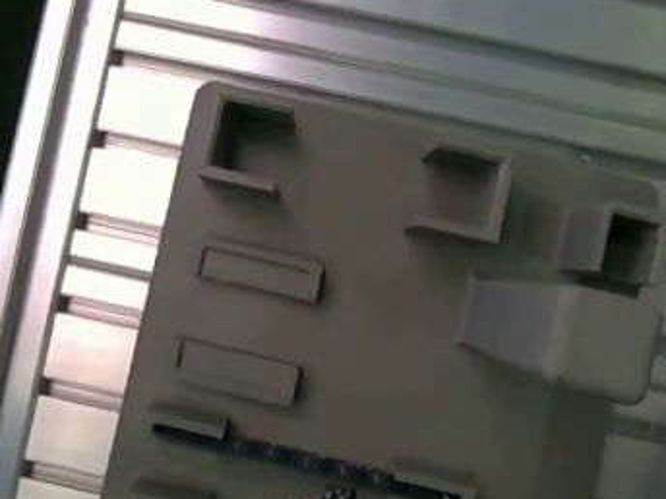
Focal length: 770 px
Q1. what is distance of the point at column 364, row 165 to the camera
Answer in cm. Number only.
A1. 35.3

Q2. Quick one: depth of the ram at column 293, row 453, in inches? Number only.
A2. 13.6

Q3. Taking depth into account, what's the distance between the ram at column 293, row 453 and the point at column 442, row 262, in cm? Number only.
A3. 10.9

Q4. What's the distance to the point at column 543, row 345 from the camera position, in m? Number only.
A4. 0.226

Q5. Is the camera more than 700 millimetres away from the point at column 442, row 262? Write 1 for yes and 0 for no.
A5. 0

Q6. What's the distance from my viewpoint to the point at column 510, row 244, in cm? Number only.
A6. 35.8

